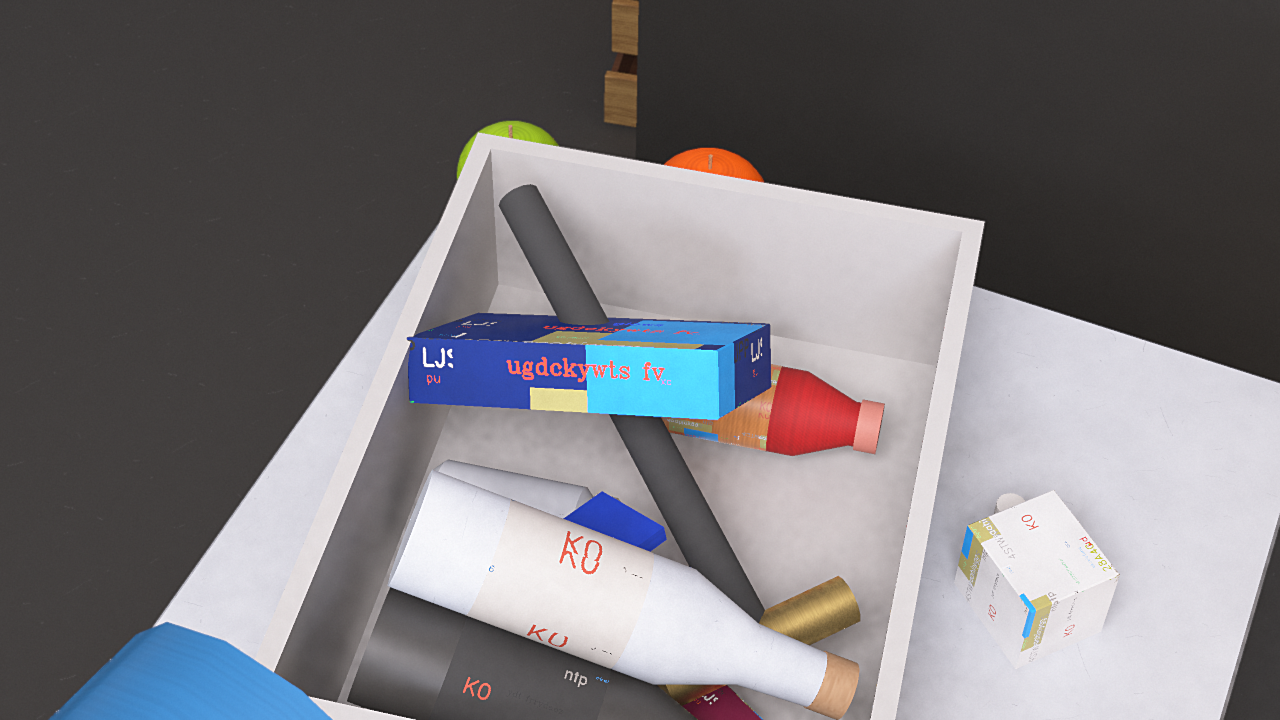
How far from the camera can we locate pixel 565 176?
3.957 feet

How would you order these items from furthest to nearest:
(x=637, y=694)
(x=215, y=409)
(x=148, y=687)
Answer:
(x=215, y=409)
(x=637, y=694)
(x=148, y=687)

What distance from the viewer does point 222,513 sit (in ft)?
7.629

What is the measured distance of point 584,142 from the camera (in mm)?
2733

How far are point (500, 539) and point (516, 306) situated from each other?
0.332m

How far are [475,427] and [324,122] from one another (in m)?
1.609

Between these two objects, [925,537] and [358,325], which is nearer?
[925,537]

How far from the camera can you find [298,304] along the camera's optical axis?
253.5 centimetres

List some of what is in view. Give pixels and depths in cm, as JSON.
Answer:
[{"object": "bottle", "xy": [601, 599], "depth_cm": 97.3}]

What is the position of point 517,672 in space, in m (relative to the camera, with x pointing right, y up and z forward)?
(-0.059, -0.149, 0.982)

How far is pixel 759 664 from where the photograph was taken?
0.998 metres

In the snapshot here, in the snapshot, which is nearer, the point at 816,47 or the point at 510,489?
the point at 510,489

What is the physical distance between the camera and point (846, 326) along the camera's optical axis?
1.245 m

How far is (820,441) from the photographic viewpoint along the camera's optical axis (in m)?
1.178

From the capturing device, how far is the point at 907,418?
122.5cm

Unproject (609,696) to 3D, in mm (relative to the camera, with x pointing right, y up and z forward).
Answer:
(-15, -162, 988)

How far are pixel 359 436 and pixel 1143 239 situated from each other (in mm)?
741

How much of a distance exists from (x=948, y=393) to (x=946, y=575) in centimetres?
12.5
